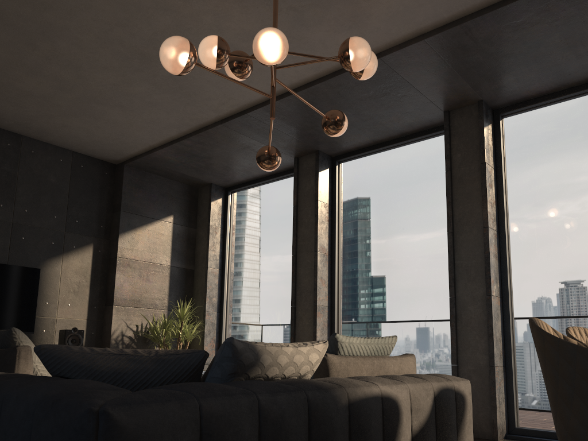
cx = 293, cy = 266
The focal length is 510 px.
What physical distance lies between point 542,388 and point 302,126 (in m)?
3.35

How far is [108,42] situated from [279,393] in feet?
11.7

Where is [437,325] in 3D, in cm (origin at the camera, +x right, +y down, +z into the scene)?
(140, 57, 495)

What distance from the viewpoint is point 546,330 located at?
1.96 meters

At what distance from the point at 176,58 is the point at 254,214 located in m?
4.38

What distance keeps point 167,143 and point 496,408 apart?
14.5ft

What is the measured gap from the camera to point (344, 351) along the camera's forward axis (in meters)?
2.27

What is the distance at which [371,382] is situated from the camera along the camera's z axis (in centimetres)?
190

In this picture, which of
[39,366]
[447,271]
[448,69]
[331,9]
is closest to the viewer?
[39,366]

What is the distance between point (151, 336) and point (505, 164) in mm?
4579

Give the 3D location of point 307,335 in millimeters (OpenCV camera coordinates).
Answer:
(151, 766, 5657)

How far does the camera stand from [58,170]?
6028 millimetres

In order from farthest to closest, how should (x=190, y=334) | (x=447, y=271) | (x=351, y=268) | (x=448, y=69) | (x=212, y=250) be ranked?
(x=212, y=250) > (x=190, y=334) > (x=351, y=268) > (x=447, y=271) > (x=448, y=69)

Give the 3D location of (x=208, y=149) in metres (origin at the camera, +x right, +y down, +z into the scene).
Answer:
(-1.01, -1.38, 5.94)

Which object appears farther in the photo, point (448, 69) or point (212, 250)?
point (212, 250)

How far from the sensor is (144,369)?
1.57 m

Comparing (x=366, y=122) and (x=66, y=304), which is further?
(x=66, y=304)

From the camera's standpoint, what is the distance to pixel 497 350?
4333 mm

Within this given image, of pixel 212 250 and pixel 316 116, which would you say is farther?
pixel 212 250

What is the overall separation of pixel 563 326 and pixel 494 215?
111 cm

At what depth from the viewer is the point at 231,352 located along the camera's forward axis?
157 centimetres

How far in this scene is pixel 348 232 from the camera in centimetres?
582

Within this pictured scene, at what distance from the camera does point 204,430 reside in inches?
48.4
